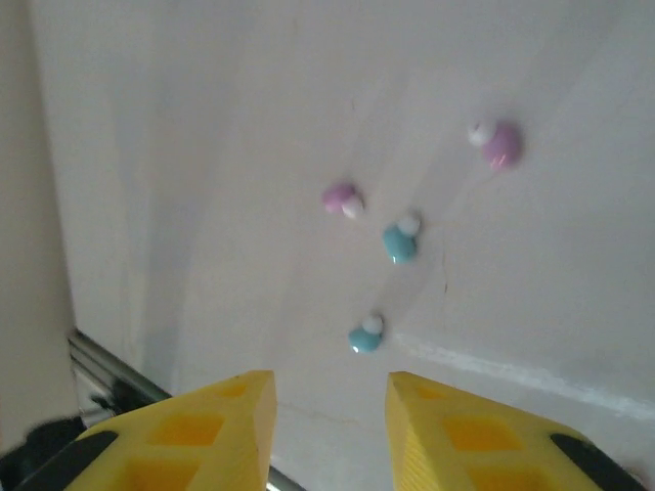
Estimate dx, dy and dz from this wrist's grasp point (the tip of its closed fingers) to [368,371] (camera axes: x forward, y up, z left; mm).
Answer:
(170, -49, -27)

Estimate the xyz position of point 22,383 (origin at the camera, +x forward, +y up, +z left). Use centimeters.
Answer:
(67.4, -23.3, 51.4)

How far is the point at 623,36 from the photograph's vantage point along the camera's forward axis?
152 mm

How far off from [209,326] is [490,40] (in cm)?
33.0

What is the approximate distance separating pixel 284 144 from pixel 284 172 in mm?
19

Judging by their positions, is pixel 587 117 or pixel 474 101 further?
pixel 474 101

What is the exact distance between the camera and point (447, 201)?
209 millimetres

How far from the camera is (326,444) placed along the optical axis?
0.994 ft

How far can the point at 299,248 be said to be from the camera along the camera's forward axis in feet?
0.945

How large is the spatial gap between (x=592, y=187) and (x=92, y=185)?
56.1cm

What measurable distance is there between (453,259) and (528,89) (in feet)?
0.285

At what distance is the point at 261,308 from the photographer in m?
0.329

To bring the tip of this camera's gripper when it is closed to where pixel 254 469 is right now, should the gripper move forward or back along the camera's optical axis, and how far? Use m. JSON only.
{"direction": "back", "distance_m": 0.023}

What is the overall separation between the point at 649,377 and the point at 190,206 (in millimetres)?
347

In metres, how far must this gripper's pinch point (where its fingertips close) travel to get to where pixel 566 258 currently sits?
0.137

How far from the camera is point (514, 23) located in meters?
0.176

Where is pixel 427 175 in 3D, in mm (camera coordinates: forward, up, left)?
(214, 37, -54)

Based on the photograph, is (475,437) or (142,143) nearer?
(475,437)

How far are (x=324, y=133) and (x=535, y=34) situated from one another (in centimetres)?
12.6

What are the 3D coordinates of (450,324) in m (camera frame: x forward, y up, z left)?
(0.219, -0.043, -0.068)

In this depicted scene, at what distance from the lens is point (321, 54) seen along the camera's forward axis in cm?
24.8

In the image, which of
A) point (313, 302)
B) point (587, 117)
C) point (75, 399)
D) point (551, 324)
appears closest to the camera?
point (587, 117)

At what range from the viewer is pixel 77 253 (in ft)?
2.042

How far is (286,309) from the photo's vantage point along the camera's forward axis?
309 mm

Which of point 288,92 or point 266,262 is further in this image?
point 266,262

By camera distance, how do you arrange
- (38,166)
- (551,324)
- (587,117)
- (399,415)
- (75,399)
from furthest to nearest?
1. (75,399)
2. (38,166)
3. (551,324)
4. (587,117)
5. (399,415)

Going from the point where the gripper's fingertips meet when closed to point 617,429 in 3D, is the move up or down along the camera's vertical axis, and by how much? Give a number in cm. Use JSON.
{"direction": "down", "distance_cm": 4.7}
